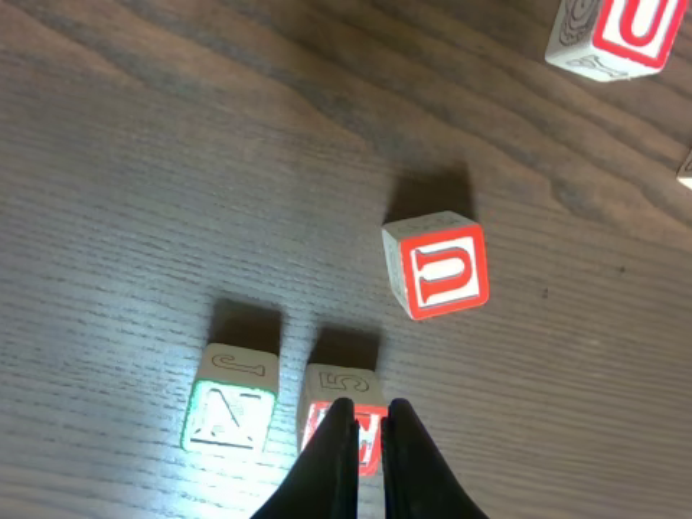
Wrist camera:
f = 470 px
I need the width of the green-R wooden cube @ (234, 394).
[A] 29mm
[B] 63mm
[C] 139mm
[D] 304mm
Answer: A
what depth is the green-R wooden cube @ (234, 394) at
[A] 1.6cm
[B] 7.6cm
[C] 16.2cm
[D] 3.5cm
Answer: C
